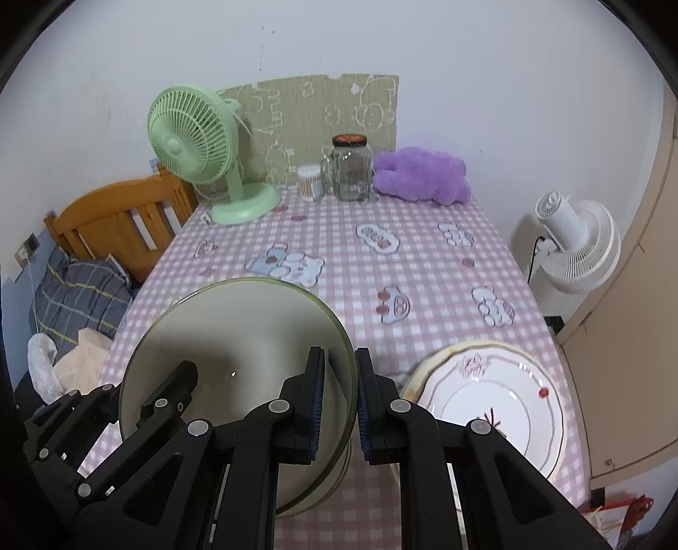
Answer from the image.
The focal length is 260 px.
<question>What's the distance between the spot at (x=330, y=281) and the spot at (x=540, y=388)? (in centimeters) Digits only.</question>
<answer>31.8</answer>
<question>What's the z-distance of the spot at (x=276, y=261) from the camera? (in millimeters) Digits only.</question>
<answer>427</answer>
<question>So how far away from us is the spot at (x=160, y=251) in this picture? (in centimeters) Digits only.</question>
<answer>77.5</answer>
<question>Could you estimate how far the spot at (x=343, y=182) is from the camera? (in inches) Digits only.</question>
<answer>20.2</answer>
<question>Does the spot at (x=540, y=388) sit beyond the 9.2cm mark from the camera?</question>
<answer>Yes</answer>
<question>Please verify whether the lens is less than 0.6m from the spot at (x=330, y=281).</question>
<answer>Yes</answer>
